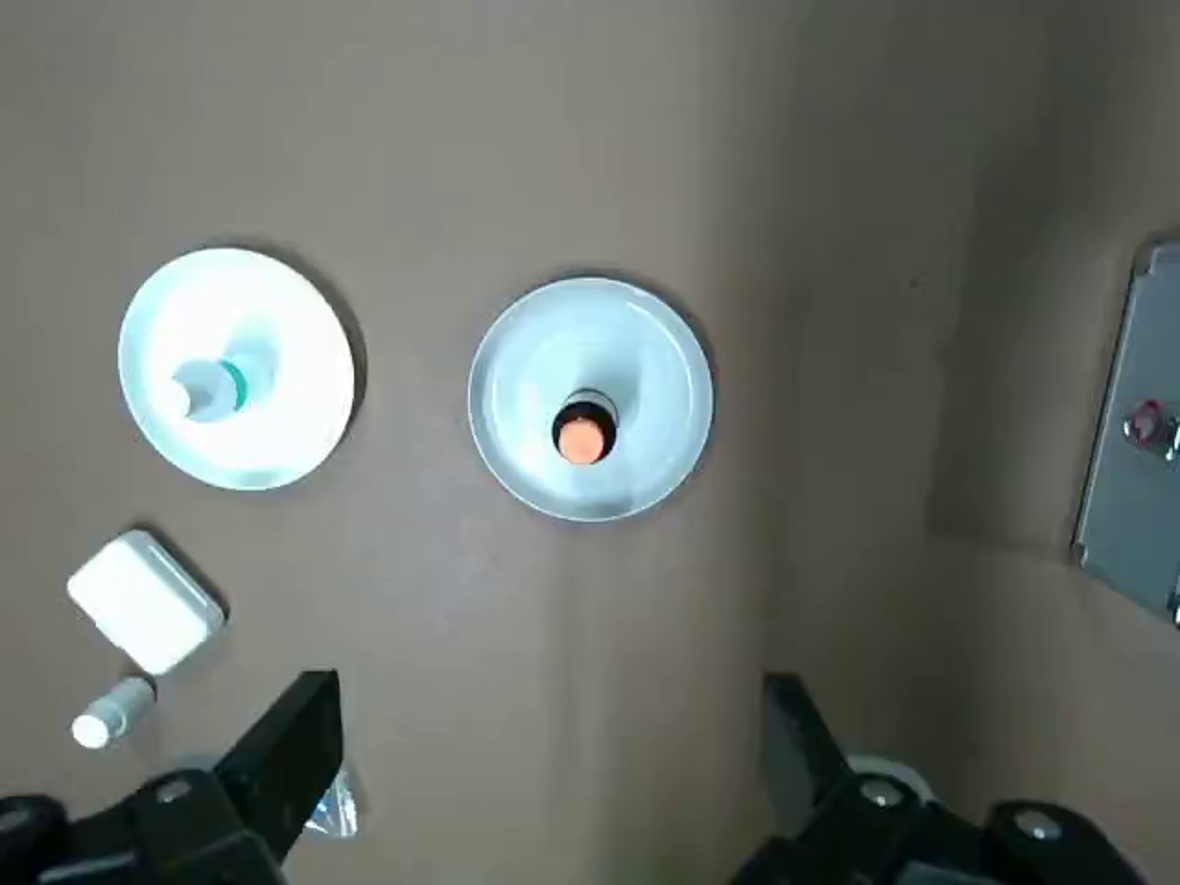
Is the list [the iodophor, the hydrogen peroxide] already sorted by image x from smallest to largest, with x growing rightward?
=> no
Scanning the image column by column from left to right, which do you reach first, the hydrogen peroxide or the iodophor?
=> the hydrogen peroxide
